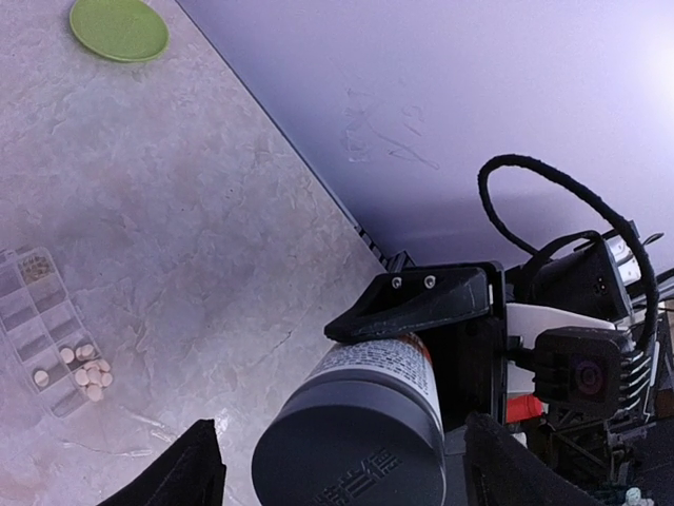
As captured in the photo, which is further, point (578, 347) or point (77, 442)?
point (77, 442)

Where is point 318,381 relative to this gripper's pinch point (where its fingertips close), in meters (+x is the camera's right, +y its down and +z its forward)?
(-0.007, -0.014, 0.008)

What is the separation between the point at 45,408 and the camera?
205mm

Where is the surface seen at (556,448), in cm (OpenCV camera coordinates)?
(204.4, 182.3, 274.0)

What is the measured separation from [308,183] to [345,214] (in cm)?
11.5

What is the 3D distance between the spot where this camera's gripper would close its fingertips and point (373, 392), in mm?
19

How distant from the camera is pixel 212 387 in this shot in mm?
324

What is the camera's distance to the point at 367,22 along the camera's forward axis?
19.60 inches

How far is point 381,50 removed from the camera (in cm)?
51.5

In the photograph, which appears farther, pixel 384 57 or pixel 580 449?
pixel 580 449

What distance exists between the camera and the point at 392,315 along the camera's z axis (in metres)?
0.148

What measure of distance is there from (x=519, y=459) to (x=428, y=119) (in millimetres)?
558

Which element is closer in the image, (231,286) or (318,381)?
(318,381)

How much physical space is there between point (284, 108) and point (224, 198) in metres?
0.278

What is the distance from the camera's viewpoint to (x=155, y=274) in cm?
32.6

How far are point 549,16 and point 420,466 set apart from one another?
1.876 ft

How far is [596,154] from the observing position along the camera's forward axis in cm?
46.9

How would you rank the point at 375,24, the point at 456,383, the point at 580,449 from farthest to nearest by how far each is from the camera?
the point at 580,449 > the point at 375,24 > the point at 456,383

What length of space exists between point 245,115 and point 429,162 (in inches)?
11.83

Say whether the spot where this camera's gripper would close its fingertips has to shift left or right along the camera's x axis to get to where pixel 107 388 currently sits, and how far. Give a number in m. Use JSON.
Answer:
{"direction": "left", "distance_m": 0.190}

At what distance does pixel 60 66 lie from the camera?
30.2 centimetres

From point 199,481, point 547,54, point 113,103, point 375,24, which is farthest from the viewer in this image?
point 375,24

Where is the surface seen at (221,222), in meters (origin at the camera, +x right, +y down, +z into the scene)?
(-0.133, -0.035, 0.410)

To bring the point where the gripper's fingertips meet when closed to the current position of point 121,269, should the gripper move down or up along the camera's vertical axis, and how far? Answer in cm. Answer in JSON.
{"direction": "up", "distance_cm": 3.6}

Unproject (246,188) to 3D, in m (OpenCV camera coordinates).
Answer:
(-0.116, -0.083, 0.461)

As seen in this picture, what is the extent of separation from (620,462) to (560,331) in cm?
346.7

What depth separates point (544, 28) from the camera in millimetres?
406
